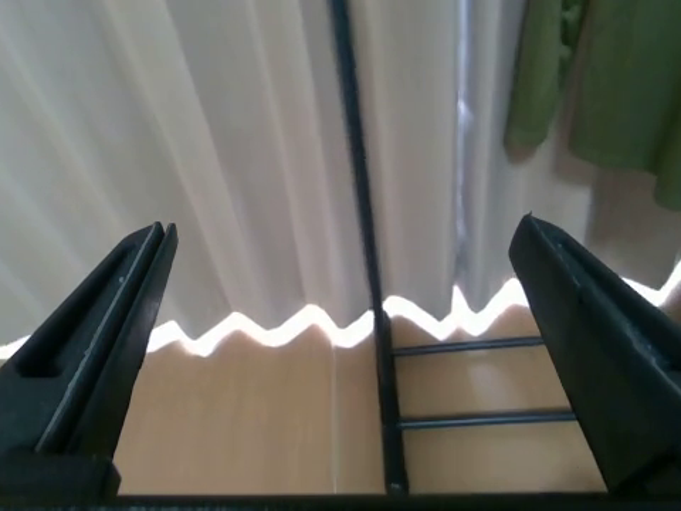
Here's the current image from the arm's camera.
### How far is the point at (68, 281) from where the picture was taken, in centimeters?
98.4 cm.

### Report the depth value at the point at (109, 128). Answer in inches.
28.9 in.

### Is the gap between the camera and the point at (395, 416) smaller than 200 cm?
Yes.

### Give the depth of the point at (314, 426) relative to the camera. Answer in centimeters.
90.2 cm.

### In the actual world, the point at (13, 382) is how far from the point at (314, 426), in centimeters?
85.9 cm.

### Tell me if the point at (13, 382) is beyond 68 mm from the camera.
Yes.

